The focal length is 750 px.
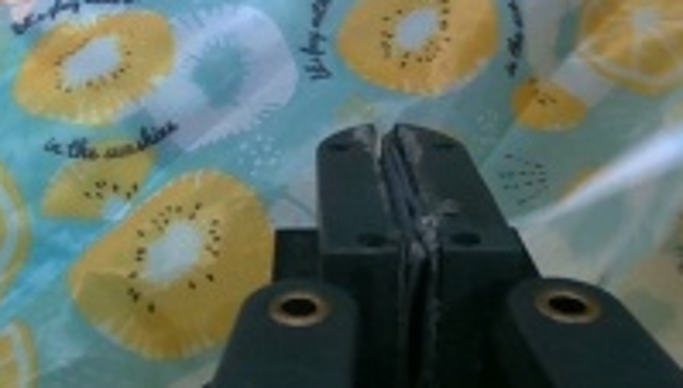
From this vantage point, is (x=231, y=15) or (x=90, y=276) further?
(x=231, y=15)

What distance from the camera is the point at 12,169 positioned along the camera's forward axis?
7.64 inches

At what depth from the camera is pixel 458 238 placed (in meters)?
0.084

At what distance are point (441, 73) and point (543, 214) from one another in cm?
5.0

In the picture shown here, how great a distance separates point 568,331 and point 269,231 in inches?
4.87

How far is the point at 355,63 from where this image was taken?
21.6 cm

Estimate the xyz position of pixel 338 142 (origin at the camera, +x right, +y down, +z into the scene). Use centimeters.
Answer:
(-0.1, -0.9, 12.2)

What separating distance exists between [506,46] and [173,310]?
123mm

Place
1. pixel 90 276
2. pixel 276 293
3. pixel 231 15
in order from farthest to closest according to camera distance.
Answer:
pixel 231 15
pixel 90 276
pixel 276 293

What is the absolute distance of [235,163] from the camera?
19.8 centimetres

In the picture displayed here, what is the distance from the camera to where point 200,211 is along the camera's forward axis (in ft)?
0.613

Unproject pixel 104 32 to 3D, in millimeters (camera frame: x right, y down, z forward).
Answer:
(-72, -49, 220)

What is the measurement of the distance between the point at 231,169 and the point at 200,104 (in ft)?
0.081

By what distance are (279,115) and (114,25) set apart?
6.0 centimetres

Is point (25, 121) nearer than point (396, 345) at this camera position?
No

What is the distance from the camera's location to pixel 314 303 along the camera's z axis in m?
0.075

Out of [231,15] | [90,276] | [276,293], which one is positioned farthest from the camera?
[231,15]

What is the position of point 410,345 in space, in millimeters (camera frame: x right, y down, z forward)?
(8, 17, 86)

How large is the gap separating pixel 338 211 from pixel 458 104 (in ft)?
0.439

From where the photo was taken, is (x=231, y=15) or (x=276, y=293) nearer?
(x=276, y=293)

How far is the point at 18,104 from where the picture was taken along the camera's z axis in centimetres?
20.5

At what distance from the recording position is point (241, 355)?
0.220 feet

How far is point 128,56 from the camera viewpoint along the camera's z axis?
0.214m
